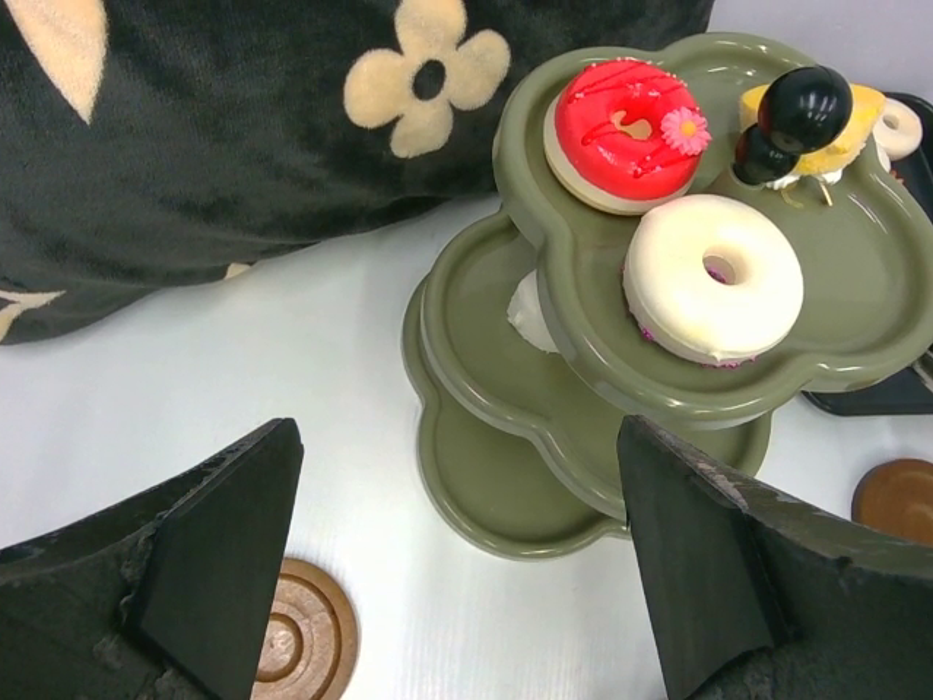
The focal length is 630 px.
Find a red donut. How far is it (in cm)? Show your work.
Location: (622, 170)
Edge pixels: (554, 101), (696, 172)
Size in pixels = √((696 − 554)² + (172 − 101)²) = 159 px
Actual size ≈ 6.5 cm
Distance = focal length × actual size / size in pixels = 630 × 6.5 / 159 = 25.8 cm
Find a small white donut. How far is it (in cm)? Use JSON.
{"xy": [897, 129], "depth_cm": 61.5}
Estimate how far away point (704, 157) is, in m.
0.279
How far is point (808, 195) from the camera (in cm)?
28.5
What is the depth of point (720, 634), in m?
0.090
